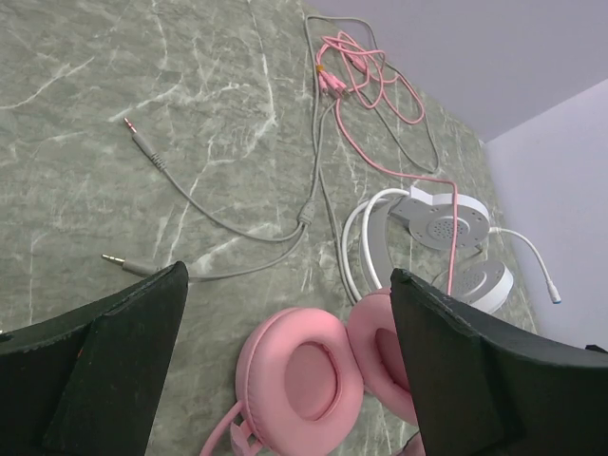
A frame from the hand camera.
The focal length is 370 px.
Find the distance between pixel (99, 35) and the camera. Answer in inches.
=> Depth: 12.0 inches.
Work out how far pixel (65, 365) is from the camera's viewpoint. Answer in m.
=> The depth is 0.075 metres.
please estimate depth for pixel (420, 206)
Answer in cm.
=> Its depth is about 46.5 centimetres.
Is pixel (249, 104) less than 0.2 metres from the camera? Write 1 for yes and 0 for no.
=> 0
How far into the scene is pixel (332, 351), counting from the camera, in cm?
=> Depth: 29.2 centimetres.
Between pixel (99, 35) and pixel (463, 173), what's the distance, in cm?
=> About 66.6 centimetres.
